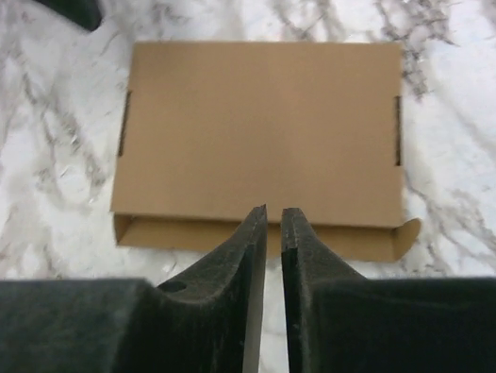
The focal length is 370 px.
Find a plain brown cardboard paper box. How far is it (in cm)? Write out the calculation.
Pixel: (235, 127)
Edge pixels: (119, 149), (398, 152)
Size in pixels = √((398 − 119)² + (152 − 149)²) = 279 px
True size ≈ 19.6 cm
Depth = focal length × true size / size in pixels = 370 × 19.6 / 279 = 26.0 cm
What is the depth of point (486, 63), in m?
0.293
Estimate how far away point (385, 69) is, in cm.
26.2
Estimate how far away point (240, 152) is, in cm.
25.8
